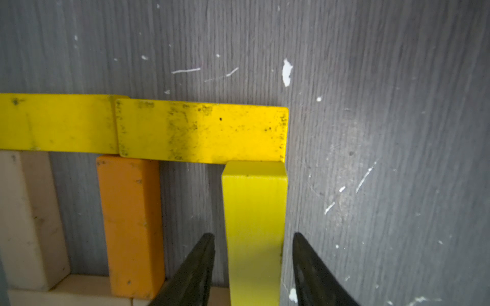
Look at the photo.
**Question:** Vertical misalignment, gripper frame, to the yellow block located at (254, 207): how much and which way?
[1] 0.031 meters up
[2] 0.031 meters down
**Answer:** [1] 0.031 meters up

